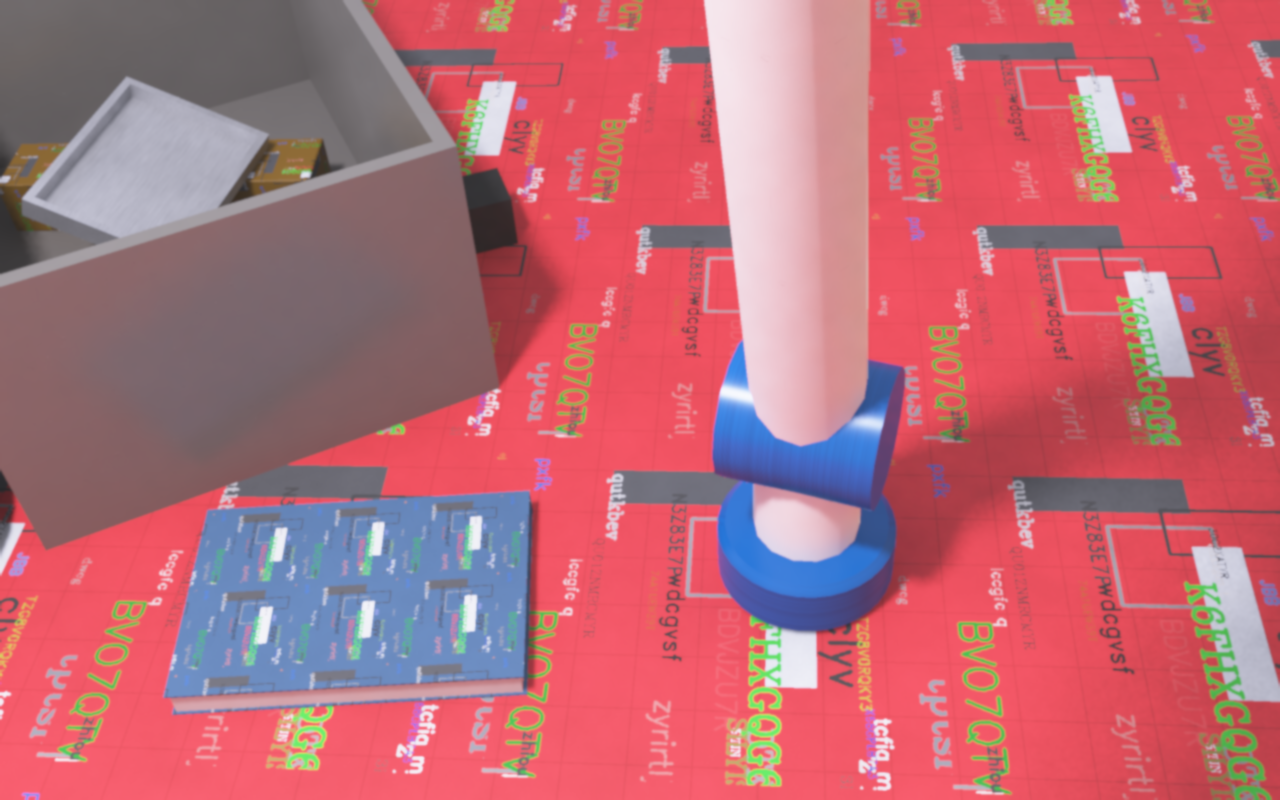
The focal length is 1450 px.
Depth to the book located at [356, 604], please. ~71.9 centimetres
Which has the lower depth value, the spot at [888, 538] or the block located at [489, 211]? the spot at [888, 538]
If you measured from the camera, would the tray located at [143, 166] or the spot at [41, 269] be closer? the spot at [41, 269]
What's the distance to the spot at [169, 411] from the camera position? ~75.1 centimetres
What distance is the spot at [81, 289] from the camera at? ~68.3 centimetres
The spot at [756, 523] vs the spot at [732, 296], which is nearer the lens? the spot at [756, 523]
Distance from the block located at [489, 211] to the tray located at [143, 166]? ~21.7 centimetres
